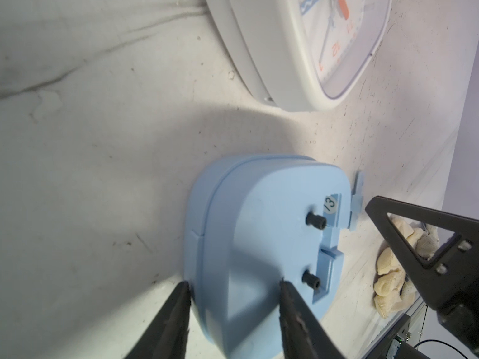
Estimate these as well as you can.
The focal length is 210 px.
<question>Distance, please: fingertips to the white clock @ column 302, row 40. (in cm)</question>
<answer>10.0</answer>
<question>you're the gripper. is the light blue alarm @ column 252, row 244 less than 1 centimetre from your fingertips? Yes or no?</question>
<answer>no</answer>
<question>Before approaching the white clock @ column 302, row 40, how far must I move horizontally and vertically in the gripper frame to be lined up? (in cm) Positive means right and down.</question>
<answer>[2.3, -9.5]</answer>
